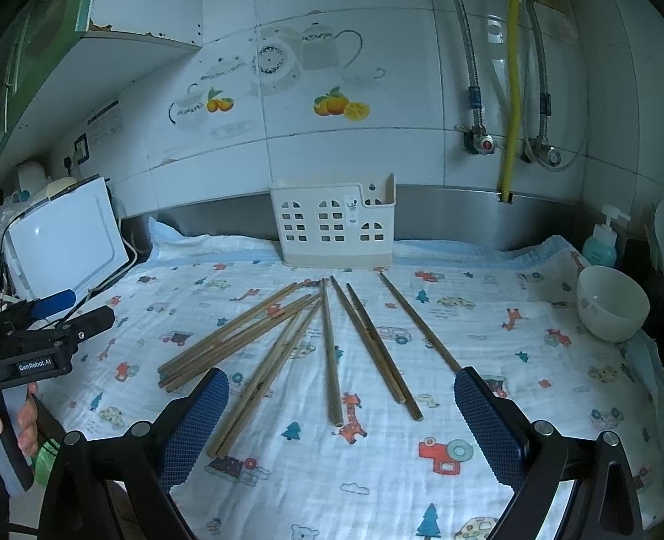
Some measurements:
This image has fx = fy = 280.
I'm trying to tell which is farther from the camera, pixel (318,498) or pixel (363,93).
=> pixel (363,93)
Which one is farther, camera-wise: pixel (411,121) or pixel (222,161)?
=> pixel (222,161)
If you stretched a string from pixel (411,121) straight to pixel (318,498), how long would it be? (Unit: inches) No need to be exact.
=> 21
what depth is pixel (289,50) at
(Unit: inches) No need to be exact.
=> 16
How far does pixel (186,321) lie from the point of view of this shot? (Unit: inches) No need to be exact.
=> 15
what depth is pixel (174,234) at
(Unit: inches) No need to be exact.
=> 23
